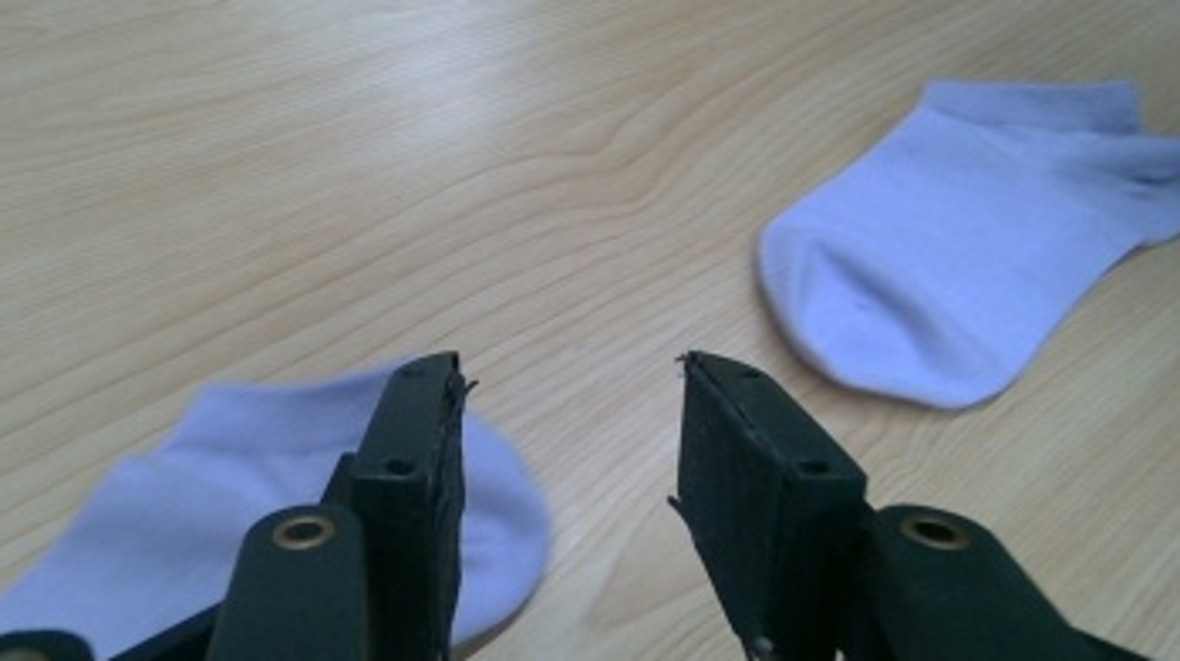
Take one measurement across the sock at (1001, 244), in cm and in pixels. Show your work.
Actual span ~ 8.5 cm
Endpoints: (898, 125), (1064, 316)
Span in pixels = sqrt((1064 - 898)**2 + (316 - 125)**2) = 253 px
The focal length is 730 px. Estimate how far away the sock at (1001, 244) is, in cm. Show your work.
Distance = focal length * actual span / span in pixels = 730 * 8.5 / 253 = 24.5 cm
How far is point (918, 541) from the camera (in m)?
0.066
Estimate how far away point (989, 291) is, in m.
0.224
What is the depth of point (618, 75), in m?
0.275
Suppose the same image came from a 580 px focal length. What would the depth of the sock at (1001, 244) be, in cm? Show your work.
Distance = focal length * actual span / span in pixels = 580 * 8.5 / 253 = 19.5 cm
